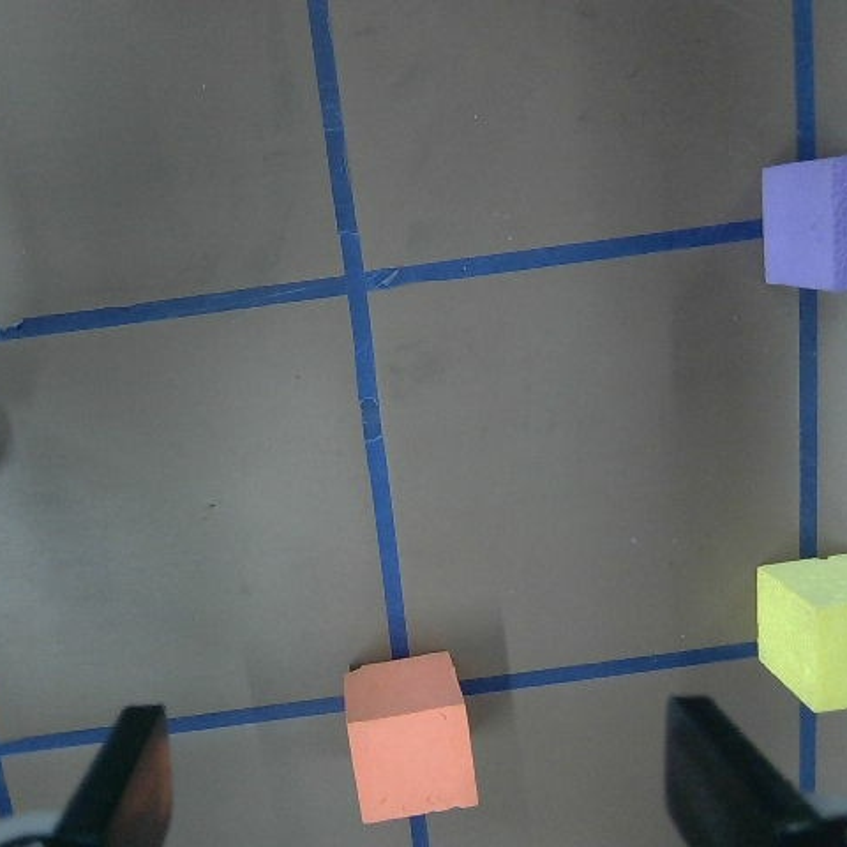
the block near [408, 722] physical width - 2.4in
